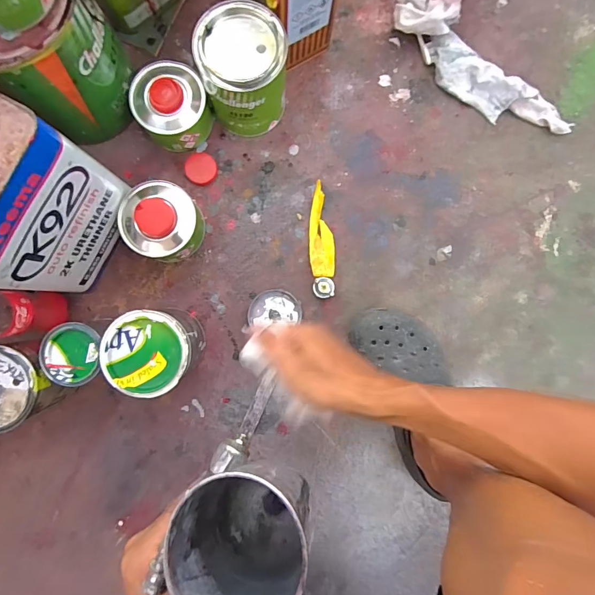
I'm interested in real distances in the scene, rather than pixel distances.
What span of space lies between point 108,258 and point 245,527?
0.414 meters

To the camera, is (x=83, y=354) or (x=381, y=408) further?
(x=83, y=354)

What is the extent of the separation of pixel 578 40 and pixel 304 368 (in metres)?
0.681

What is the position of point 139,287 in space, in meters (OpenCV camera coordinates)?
(-0.234, -0.015, 0.570)

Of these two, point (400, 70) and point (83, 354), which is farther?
point (400, 70)

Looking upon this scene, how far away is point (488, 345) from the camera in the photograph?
58.7 cm

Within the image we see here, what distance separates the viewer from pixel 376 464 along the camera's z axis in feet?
1.889

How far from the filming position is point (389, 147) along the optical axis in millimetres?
589

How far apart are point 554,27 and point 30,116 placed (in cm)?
74.2

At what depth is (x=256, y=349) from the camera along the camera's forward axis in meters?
0.401

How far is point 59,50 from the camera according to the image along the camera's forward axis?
0.394 m

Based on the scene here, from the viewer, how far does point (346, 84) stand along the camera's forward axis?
0.591m

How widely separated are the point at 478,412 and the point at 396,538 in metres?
0.368

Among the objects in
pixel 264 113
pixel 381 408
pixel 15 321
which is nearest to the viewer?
pixel 381 408

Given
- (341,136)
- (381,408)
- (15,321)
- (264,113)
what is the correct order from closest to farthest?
(381,408) → (15,321) → (264,113) → (341,136)

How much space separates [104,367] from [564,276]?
651 millimetres

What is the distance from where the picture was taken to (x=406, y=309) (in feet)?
1.907

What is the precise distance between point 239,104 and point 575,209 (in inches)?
20.38

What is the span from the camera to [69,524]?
569mm

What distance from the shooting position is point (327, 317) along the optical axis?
22.74 inches

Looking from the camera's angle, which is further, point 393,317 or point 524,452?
point 393,317

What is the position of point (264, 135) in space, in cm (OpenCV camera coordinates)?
(-5.1, -24.8, 58.5)

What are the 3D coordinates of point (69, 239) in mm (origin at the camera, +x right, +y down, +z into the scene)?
(-263, -67, 441)
